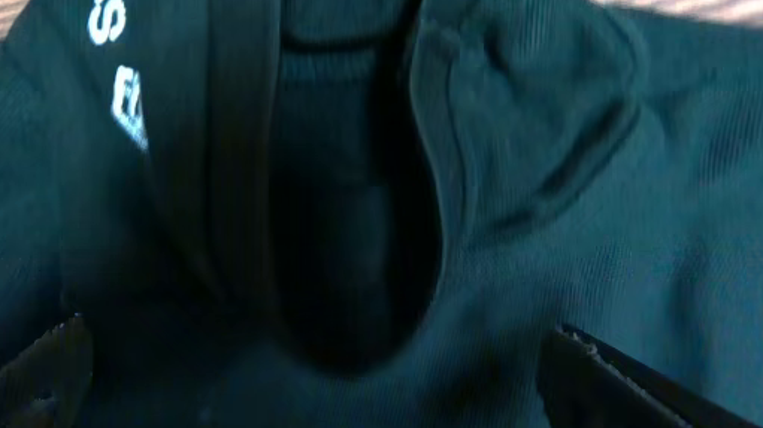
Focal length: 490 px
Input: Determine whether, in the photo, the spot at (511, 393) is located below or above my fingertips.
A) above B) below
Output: B)
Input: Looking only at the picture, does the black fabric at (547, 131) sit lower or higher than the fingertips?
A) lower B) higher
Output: B)
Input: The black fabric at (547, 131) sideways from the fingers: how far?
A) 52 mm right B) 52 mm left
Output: A)
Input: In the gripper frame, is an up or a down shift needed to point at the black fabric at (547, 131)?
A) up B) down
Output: A)
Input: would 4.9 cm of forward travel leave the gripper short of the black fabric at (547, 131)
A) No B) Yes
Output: A)
